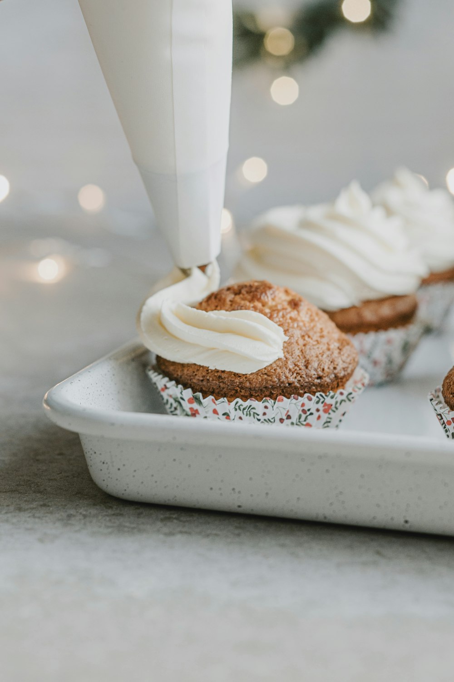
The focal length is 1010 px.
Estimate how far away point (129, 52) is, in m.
0.291
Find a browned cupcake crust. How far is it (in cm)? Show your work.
Position in the image: (301, 349)
Endpoints: (156, 357), (351, 343)
Size in pixels = √((351 - 156)² + (357 - 343)²) = 196 px
Real size ≈ 6.2 cm
Distance from the camera = focal length × real size / size in pixels = 1010 × 6.2 / 196 = 31.9 cm
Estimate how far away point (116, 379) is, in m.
0.329
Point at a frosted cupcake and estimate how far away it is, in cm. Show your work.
Position in the image: (248, 355)
Endpoints: (138, 323), (362, 386)
Size in pixels = √((362 - 138)² + (386 - 323)²) = 233 px
Real size ≈ 7.4 cm
Distance from the camera = focal length × real size / size in pixels = 1010 × 7.4 / 233 = 32.1 cm
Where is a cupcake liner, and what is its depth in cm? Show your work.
Position in the image: (265, 408)
Endpoints: (163, 399), (349, 406)
Size in pixels = √((349 - 163)² + (406 - 399)²) = 186 px
Real size ≈ 5.9 cm
Distance from the camera = focal length × real size / size in pixels = 1010 × 5.9 / 186 = 32.0 cm
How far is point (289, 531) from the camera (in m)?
0.273
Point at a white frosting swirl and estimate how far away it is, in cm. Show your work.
Position in the image: (333, 252)
Endpoints: (251, 245), (421, 260)
Size in pixels = √((421 - 251)² + (260 - 245)²) = 171 px
Real size ≈ 7.0 cm
Distance from the camera = focal length × real size / size in pixels = 1010 × 7.0 / 171 = 41.3 cm
